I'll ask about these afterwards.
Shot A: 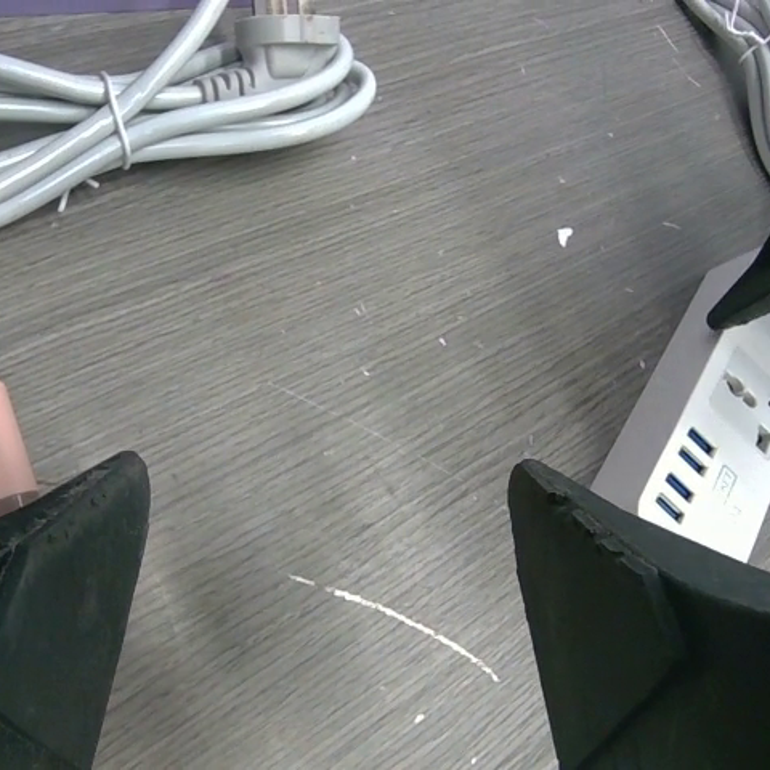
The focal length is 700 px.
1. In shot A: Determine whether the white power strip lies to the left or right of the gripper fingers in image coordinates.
right
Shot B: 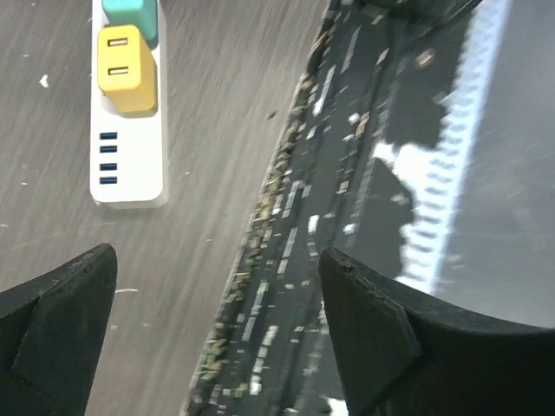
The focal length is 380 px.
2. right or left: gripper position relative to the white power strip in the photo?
right
